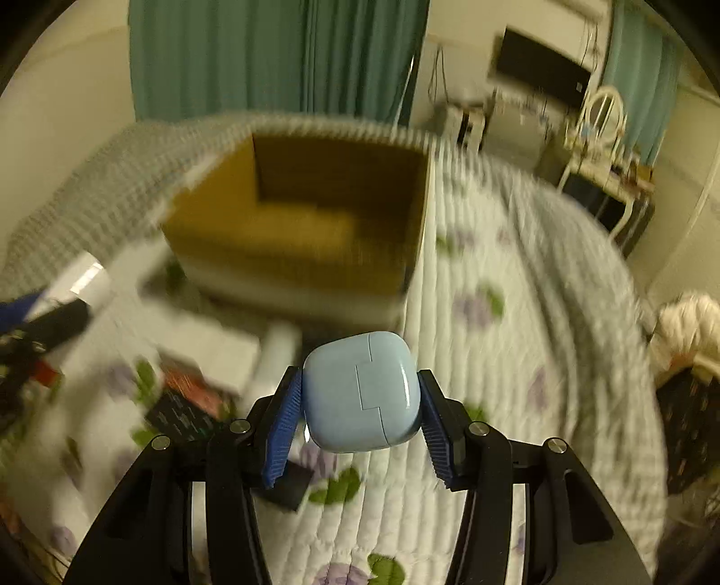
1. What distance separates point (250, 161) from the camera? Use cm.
It's 30.0 cm away.
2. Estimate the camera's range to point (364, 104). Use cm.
Depth: 181.6 cm.
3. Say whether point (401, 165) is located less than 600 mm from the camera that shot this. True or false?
true
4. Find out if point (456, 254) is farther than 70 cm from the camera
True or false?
false
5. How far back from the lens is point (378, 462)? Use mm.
About 192 mm.
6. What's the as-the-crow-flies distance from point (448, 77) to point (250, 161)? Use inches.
Estimated: 80.7 in.
